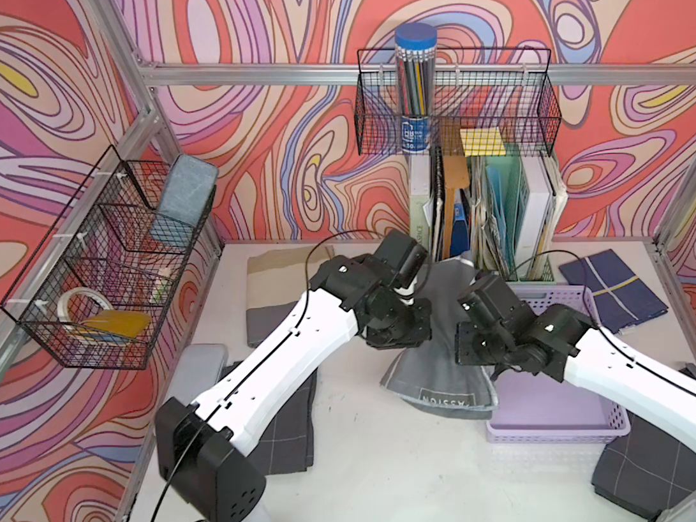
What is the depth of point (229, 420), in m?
0.441
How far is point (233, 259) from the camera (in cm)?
121.1
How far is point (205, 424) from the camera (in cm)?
43.6
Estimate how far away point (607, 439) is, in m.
0.866
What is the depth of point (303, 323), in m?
0.503
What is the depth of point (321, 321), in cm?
50.4
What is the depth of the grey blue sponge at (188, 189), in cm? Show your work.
True size ~ 11.5 cm
Edge pixels: (178, 220), (199, 158)
Size in the image = sqrt((199 - 178)**2 + (220 - 158)**2) = 65 px
Focal length ~ 470 px
Depth = focal length * true size / size in the image = 470 * 11.5 / 65 = 83.2 cm
